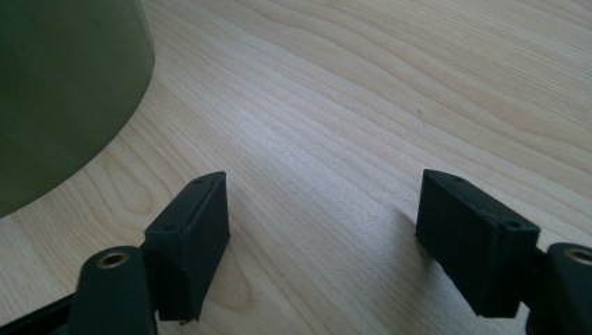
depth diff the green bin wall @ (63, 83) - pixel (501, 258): 0.022 m.
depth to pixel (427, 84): 0.141 m.
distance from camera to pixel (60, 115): 0.087 m.
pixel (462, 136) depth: 0.126 m.
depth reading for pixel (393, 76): 0.144 m.
